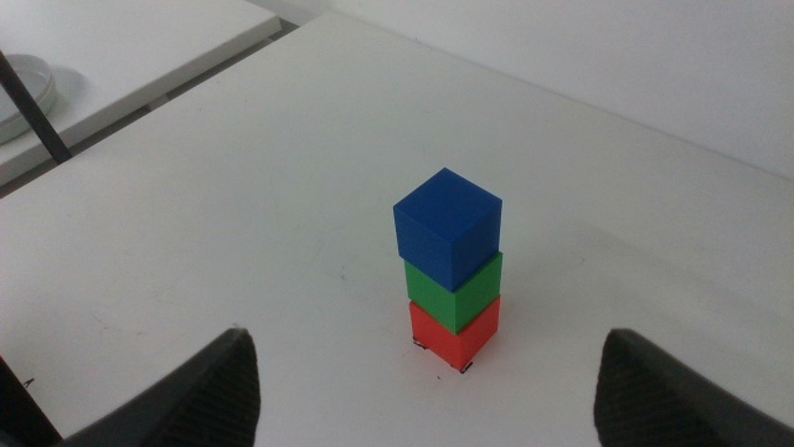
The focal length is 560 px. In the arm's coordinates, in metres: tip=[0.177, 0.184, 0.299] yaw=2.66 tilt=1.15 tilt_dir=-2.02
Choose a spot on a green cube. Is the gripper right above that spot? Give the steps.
Green cube: at (455, 306)
Going straight down, the gripper lands: below the picture
Gap right in the picture ≈ 0.019 m
Gap up in the picture ≈ 0.168 m
Picture right, in the arm's axes = (cos(yaw), sin(yaw)) = (cos(2.66), sin(2.66)) = (-0.886, 0.463)
Picture up, in the arm's axes = (-sin(yaw), cos(yaw)) = (-0.463, -0.886)
Move = gap right · picture right + gap up · picture up = 0.019 · (-0.886, 0.463) + 0.168 · (-0.463, -0.886) = (-0.095, -0.140) m
Goal = tip + move = (0.177, 0.184) + (-0.095, -0.140) = (0.082, 0.044) m
Length of the move = √((-0.095)² + (-0.140)²) = 0.169 m
Lined up (within 0.02 m)? 0.169 ≥ 0.02, so no
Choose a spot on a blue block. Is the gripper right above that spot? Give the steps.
Blue block: at (448, 215)
Going straight down, the gripper lands: below the picture
Gap right in the picture ≈ 0.016 m
Gap up in the picture ≈ 0.185 m
Picture right, in the arm's axes = (cos(yaw), sin(yaw)) = (cos(2.66), sin(2.66)) = (-0.886, 0.463)
Picture up, in the arm's axes = (-sin(yaw), cos(yaw)) = (-0.463, -0.886)
Move = gap right · picture right + gap up · picture up = 0.016 · (-0.886, 0.463) + 0.185 · (-0.463, -0.886) = (-0.100, -0.157) m
Goal = tip + move = (0.177, 0.184) + (-0.100, -0.157) = (0.077, 0.027) m
Length of the move = √((-0.100)² + (-0.157)²) = 0.186 m
Lined up (within 0.02 m)? 0.186 ≥ 0.02, so no
